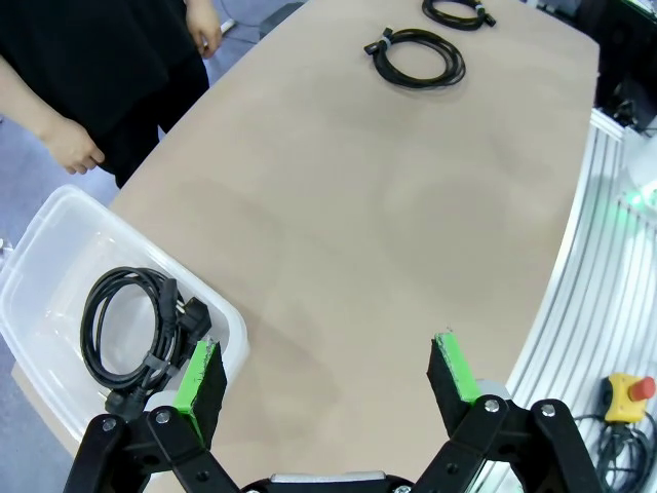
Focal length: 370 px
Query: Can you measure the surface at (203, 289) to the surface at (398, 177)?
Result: 29.5 cm
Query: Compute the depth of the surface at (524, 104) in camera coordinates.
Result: 53.0 cm
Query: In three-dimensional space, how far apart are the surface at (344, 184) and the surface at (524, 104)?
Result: 34.7 cm
